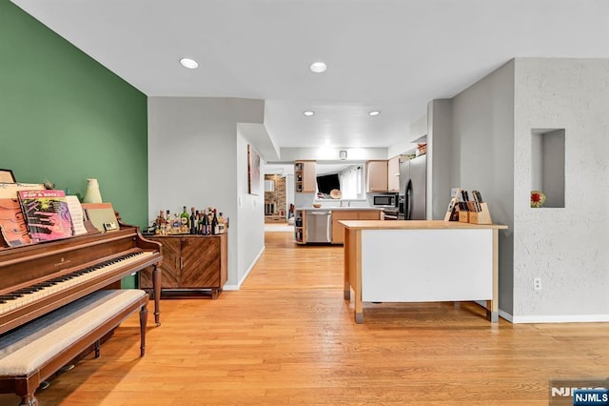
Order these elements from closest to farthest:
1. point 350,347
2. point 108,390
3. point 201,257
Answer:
point 108,390 → point 350,347 → point 201,257

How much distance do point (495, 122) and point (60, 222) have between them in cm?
355

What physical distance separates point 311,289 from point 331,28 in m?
2.71

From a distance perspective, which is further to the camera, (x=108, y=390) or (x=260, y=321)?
(x=260, y=321)

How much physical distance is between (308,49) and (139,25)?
1.24 meters

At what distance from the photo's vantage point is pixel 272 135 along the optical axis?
4.60 metres

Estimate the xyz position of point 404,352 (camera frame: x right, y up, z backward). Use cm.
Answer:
(73, -108, -204)

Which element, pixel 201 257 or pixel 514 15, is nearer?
pixel 514 15

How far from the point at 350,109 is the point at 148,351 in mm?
3404

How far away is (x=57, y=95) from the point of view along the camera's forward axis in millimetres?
2119

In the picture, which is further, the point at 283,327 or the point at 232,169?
the point at 232,169

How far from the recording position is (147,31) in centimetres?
205

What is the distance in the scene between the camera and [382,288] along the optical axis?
250 cm

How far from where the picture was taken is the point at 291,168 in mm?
10164

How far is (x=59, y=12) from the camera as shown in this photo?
1860mm

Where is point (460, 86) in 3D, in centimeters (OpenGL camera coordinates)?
(169, 126, -303)

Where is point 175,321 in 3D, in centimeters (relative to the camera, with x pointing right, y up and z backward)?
(-117, -108, -255)

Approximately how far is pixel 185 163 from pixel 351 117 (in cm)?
243

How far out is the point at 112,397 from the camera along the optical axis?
159 cm

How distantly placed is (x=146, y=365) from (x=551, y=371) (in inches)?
105

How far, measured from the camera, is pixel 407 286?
98.5 inches

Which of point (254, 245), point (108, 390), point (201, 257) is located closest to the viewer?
point (108, 390)

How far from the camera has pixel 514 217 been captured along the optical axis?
8.09ft
